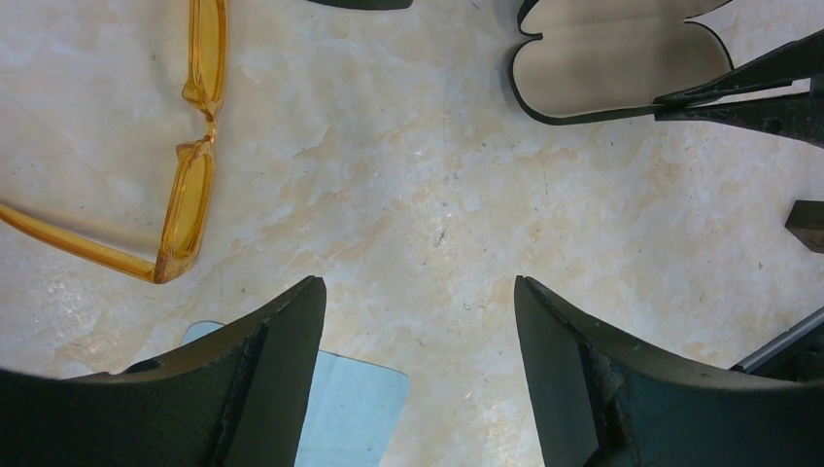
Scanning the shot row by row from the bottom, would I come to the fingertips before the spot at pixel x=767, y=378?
No.
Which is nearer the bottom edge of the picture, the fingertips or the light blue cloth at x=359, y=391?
The light blue cloth at x=359, y=391.
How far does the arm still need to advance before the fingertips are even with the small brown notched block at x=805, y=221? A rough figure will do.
18 cm.
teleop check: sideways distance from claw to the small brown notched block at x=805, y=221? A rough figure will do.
Right by 36 cm.
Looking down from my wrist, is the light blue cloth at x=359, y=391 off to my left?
Yes.
